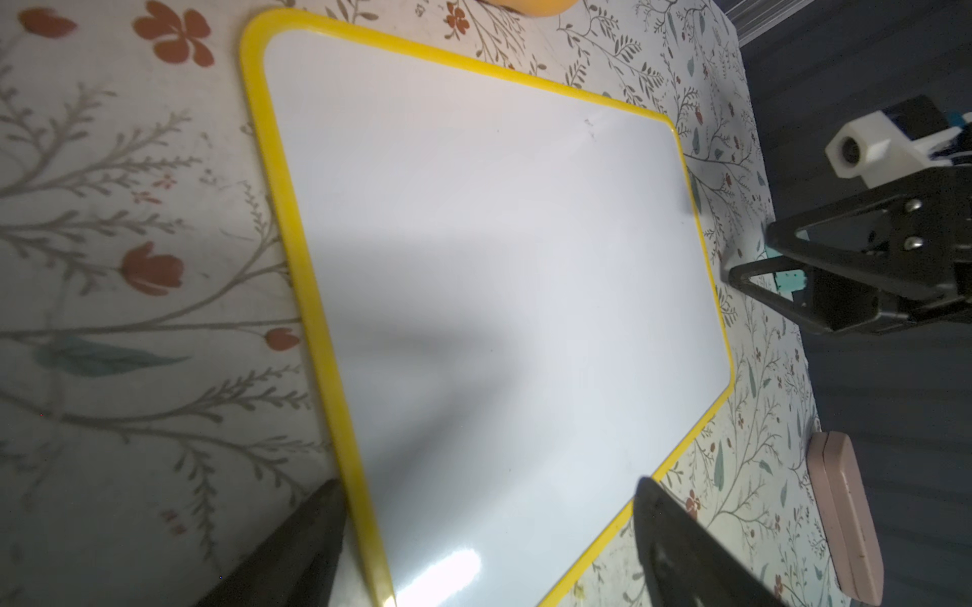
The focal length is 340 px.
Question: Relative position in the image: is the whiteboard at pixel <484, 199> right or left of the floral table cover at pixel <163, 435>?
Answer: Right

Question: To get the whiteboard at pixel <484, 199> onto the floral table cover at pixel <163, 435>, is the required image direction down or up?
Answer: Down

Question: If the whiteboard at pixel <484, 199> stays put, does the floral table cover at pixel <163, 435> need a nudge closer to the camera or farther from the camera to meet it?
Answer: Farther

